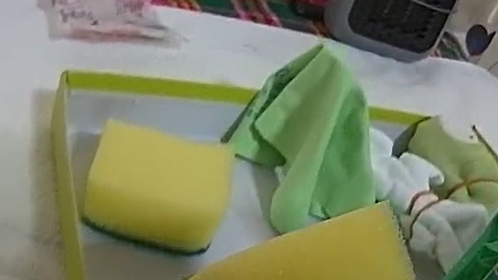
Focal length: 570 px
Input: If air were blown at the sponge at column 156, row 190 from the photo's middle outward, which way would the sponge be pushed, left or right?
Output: left
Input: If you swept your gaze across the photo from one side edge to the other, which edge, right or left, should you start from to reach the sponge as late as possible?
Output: right
